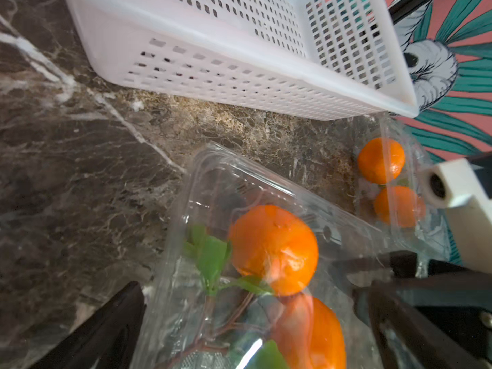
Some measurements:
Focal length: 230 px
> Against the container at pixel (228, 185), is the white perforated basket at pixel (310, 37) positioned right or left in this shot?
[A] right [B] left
A
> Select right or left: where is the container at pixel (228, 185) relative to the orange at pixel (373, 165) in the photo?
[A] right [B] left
B
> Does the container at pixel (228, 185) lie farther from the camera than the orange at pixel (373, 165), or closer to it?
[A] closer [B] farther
A
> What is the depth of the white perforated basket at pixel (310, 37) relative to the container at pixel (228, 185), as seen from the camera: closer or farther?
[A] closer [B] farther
B
